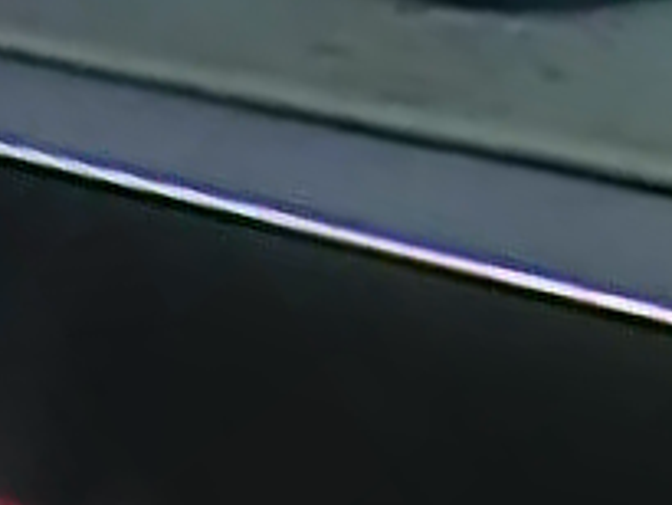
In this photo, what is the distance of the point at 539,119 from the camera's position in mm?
450

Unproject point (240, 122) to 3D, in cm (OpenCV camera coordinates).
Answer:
(-2.0, -2.7, 47.0)

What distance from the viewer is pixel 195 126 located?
483 mm

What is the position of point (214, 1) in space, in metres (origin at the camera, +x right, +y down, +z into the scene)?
(-0.033, -0.069, 0.625)

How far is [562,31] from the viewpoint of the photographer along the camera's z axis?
509mm

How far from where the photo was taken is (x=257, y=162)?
1.516 feet

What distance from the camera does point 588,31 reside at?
0.513 meters

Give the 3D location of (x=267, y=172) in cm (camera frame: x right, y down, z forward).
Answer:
(-1.4, -1.6, 46.1)

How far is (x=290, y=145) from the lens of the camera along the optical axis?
0.460m

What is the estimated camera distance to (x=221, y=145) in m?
0.468

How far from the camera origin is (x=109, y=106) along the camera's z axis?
50.3 cm

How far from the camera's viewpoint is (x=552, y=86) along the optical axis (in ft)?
1.548
